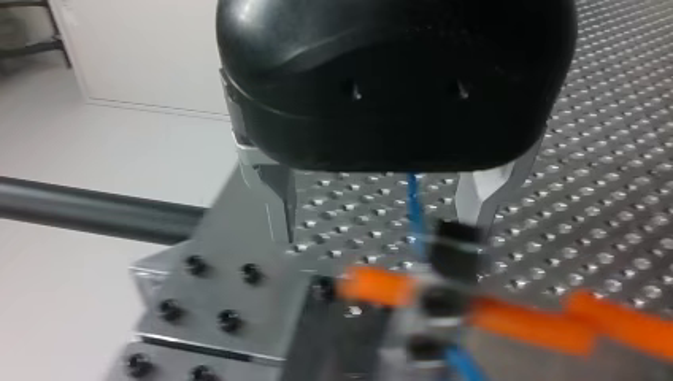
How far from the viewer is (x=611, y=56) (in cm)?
47.7

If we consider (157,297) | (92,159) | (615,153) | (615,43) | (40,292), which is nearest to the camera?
(157,297)

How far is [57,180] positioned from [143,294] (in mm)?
1306

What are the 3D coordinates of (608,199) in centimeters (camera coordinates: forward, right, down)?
(31.1, 17.2, -0.1)

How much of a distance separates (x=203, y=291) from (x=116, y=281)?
1.02 meters

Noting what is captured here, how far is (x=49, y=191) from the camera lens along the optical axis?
0.34 meters

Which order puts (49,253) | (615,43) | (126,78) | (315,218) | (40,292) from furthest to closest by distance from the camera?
1. (126,78)
2. (49,253)
3. (40,292)
4. (615,43)
5. (315,218)

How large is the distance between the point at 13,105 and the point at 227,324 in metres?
1.85

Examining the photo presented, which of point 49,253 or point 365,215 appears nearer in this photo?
point 365,215

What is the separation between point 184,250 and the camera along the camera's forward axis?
0.881 feet

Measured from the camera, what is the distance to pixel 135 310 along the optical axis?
3.589ft

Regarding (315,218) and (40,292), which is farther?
(40,292)

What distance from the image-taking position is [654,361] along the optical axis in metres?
0.22

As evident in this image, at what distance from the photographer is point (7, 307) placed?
3.562 feet

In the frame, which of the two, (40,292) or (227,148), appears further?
(227,148)

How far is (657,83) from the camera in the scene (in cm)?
43.6

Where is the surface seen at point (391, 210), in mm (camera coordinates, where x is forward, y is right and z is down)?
(298, 31, 6)

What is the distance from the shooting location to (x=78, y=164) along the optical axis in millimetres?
1446

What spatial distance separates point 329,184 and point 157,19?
1.35 m

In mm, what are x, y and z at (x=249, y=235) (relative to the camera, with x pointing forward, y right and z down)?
(279, -52, 20)

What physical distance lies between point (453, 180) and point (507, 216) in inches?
1.74

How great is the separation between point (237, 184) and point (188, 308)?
0.321 feet

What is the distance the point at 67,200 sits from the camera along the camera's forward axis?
1.112 feet
